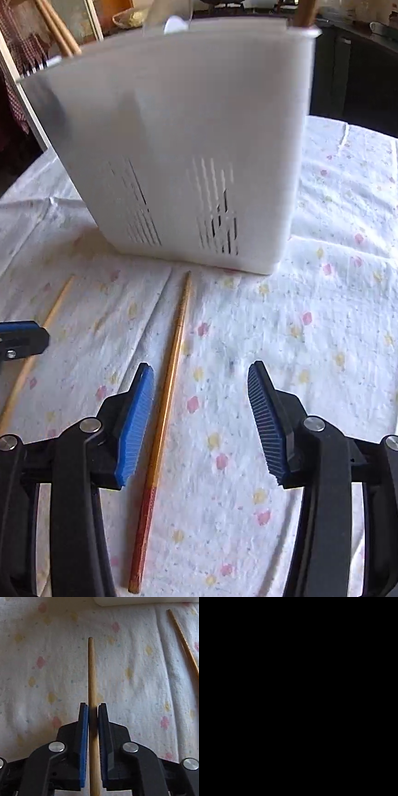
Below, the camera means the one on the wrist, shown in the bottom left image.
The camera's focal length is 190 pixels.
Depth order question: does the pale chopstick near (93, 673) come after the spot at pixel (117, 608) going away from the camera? Nope.
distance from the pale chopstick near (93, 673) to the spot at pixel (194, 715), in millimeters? 97 mm.
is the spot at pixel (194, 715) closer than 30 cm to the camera Yep.
